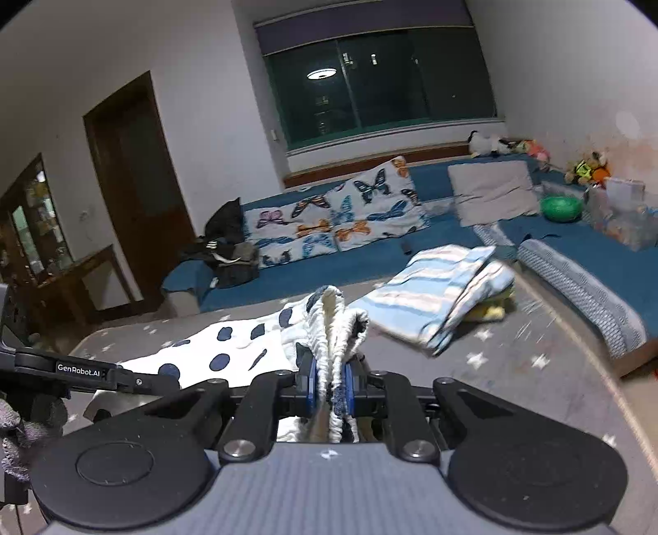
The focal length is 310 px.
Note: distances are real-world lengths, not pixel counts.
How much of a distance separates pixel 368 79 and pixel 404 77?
1.067 ft

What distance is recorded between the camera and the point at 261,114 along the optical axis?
1.92 m

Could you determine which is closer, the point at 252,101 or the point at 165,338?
the point at 165,338

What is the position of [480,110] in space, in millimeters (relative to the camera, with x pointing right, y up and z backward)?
(1406, 1626, -2242)

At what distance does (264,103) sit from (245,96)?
22.5 centimetres

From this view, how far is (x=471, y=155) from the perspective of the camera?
1808 millimetres

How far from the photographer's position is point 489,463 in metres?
0.05

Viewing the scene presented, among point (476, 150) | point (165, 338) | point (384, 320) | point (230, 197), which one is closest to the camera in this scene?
point (384, 320)

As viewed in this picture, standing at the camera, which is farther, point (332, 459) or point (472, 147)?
point (472, 147)

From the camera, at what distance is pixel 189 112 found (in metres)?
1.84

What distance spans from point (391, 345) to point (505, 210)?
5.279 feet

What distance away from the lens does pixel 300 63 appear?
2.22 metres

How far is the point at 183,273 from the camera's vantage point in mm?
1559

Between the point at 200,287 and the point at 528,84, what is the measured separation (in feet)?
8.78

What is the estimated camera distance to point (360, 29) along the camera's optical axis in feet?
6.64

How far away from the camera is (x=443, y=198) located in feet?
6.01

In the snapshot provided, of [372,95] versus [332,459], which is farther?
[372,95]

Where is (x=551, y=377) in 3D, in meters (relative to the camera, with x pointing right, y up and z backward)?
(0.267, -0.108, -0.284)

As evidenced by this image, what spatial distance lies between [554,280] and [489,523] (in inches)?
50.17

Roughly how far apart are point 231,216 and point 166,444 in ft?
6.76

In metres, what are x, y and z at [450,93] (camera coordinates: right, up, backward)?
(1.100, 1.744, -2.226)

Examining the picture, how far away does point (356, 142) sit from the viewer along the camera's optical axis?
2.36 meters

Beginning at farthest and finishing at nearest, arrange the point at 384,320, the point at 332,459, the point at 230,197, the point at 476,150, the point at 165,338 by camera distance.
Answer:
the point at 230,197
the point at 476,150
the point at 165,338
the point at 384,320
the point at 332,459
